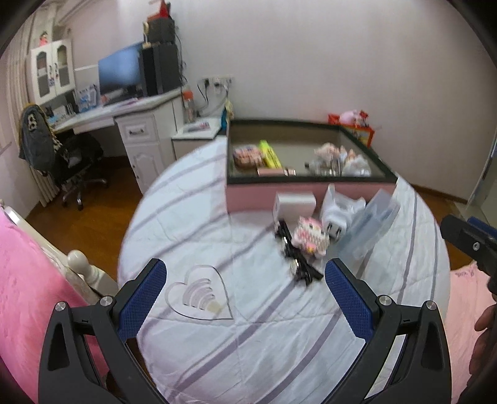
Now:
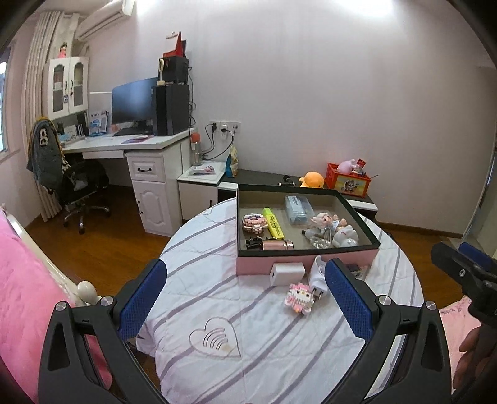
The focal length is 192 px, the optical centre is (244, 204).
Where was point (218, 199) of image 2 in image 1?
hidden
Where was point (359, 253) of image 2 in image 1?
[374, 185]
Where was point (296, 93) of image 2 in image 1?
[290, 44]
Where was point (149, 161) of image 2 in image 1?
[140, 122]
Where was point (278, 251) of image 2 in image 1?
[279, 177]
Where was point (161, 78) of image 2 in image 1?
[146, 41]
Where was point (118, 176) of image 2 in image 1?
[112, 146]
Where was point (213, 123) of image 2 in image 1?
[206, 80]
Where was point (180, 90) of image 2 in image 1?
[168, 50]
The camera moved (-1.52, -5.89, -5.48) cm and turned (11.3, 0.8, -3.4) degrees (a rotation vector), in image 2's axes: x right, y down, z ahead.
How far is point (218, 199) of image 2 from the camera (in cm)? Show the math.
Match in image 1: hidden, so can't triangulate
Estimated depth ≈ 133.6 cm
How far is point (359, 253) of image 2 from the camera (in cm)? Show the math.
Match in image 1: (374, 185)
Lens distortion: too large to triangulate
Estimated depth ≈ 30.1 cm
